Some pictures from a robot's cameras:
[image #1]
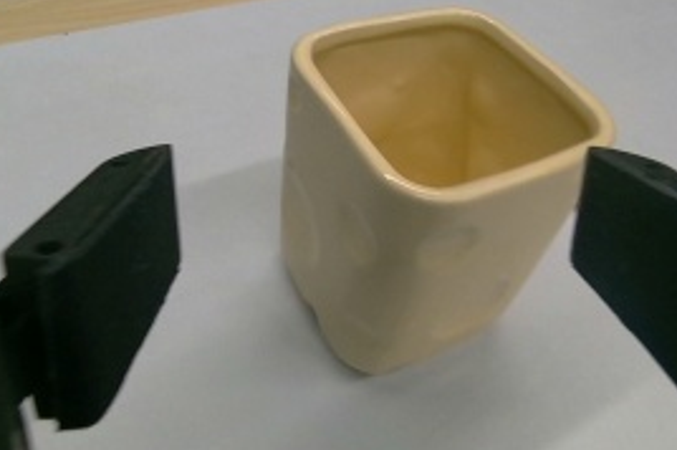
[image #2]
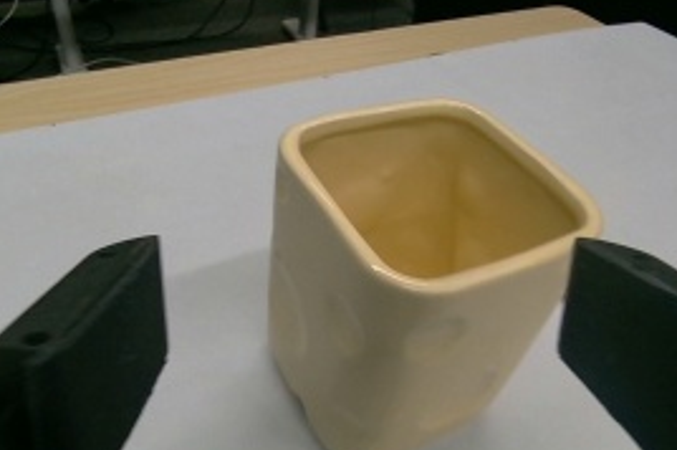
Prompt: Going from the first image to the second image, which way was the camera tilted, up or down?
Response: Up

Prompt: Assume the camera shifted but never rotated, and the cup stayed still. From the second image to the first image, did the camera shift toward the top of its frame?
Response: No

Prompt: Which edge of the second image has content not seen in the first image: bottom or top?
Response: Top

